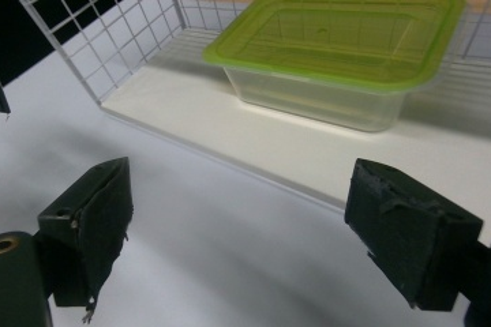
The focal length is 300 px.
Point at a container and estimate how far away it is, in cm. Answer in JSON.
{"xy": [325, 60], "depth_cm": 26.2}
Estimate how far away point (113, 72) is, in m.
0.364
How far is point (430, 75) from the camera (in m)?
0.156
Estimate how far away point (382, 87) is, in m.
0.161
